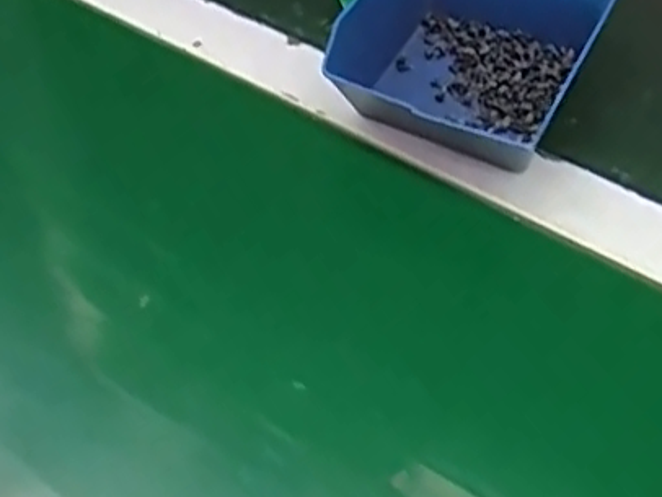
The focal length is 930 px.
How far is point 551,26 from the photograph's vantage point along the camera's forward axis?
1.530 feet

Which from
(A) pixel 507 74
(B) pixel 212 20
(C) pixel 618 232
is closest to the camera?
(C) pixel 618 232

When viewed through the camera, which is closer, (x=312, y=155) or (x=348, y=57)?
(x=348, y=57)

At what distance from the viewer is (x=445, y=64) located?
47.3 cm

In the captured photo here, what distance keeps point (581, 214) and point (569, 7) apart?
10.7 cm

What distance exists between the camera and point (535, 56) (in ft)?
1.522

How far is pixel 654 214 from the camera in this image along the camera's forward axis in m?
0.421

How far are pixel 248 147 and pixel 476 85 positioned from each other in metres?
0.122

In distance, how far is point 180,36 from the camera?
1.663 ft

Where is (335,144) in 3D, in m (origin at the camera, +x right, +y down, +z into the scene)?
(0.002, -0.052, 0.467)

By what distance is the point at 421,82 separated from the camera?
465 mm

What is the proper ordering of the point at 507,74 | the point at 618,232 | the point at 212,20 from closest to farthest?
the point at 618,232, the point at 507,74, the point at 212,20

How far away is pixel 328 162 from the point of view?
47.2cm

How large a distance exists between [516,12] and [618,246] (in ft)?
0.448

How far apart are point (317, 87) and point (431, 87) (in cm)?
5.6

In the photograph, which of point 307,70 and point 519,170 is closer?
point 519,170

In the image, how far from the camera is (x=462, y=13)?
0.489 m

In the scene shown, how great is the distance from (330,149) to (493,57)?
0.306ft

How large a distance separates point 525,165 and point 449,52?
8.1 cm

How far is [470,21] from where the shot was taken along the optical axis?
1.592 ft

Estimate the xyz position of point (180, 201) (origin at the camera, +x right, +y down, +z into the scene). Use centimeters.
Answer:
(-8.8, -2.8, 53.8)

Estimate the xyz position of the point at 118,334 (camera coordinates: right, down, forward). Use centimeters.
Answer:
(-13.3, 5.4, 57.9)

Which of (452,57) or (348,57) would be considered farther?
(452,57)
